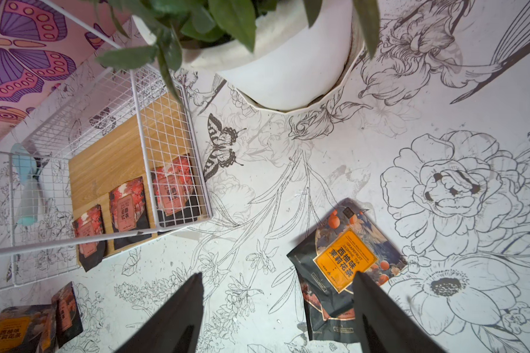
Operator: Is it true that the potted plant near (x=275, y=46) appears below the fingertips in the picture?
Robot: no
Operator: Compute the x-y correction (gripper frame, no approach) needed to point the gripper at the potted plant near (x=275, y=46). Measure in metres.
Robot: left: 0.002, up: 0.097
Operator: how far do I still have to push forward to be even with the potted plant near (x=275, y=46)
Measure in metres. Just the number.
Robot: 0.057
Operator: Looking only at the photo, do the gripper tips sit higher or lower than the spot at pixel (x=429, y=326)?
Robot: higher
